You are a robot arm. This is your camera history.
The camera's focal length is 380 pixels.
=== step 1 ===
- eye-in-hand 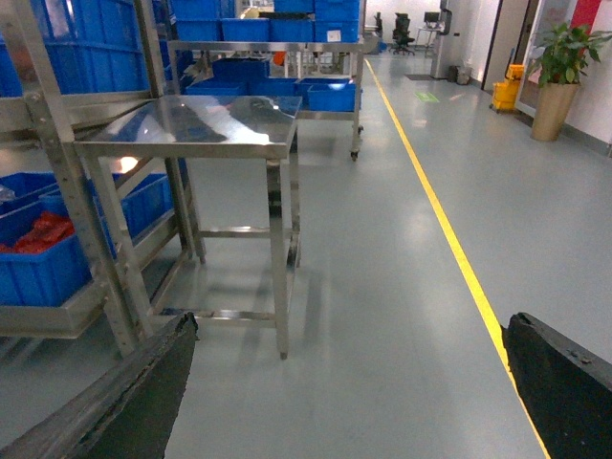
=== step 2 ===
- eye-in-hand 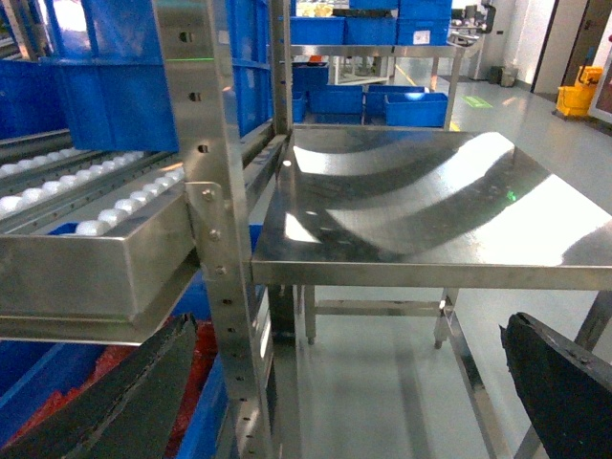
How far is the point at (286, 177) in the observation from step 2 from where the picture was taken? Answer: 29.8 inches.
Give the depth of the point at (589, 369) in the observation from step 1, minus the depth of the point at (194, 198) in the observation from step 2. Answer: -12.7 inches.
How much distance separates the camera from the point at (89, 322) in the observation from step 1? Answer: 45.3 inches.
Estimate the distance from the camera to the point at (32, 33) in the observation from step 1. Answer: 32.4 inches.
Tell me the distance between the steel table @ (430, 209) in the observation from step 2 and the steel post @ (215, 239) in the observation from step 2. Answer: 14.5 inches.
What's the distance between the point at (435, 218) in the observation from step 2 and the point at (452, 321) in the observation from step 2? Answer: 29.9 inches.
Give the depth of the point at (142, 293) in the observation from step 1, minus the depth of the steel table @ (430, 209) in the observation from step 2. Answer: 24.5 inches.
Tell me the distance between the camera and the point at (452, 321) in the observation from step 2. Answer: 49.1 inches.
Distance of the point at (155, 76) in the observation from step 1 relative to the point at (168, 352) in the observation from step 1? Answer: 63.4 inches.
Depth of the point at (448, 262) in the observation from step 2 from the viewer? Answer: 19.5 inches.
